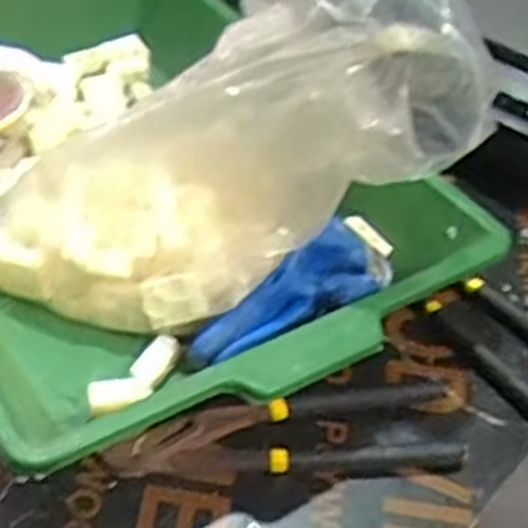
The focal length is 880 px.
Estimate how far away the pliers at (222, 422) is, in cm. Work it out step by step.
Edges: (100, 458), (444, 387)
True size parallel to the image plane ≈ 23.2 cm
Size in the image = √((444 - 100)² + (458 - 387)²) = 351 px
Distance from the camera = focal length · true size / size in the image = 880 · 23.2 / 351 = 58.2 cm
